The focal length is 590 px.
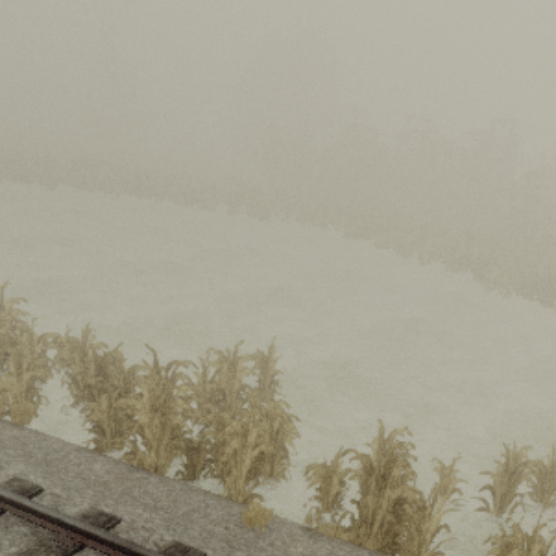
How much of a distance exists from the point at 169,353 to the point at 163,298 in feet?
17.4

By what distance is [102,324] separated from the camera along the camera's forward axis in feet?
59.4

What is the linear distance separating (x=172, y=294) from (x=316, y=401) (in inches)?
374

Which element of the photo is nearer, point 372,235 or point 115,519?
point 115,519

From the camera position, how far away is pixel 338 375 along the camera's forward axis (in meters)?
15.1

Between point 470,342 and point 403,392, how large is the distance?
204 inches

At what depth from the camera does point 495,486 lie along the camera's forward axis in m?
8.53

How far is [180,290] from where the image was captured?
2221cm

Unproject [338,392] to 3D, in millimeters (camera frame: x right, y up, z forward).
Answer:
(1515, -2818, 14088)

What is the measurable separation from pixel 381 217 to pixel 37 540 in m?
29.7

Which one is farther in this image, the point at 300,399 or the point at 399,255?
the point at 399,255

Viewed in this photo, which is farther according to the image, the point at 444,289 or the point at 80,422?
the point at 444,289

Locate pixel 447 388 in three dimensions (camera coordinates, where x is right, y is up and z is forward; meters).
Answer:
(4.42, -2.89, 14.59)

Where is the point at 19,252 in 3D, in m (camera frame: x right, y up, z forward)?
(-9.70, 0.70, 25.75)

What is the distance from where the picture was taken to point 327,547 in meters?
7.04

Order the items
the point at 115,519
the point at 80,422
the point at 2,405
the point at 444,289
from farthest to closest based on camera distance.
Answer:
the point at 444,289
the point at 80,422
the point at 2,405
the point at 115,519

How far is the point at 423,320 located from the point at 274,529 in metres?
14.4

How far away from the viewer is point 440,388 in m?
14.6

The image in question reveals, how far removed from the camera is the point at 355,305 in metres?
22.2

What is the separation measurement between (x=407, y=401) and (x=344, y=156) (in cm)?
3273

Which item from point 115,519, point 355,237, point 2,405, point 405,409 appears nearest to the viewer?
point 115,519

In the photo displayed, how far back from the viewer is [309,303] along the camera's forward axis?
22.0 m
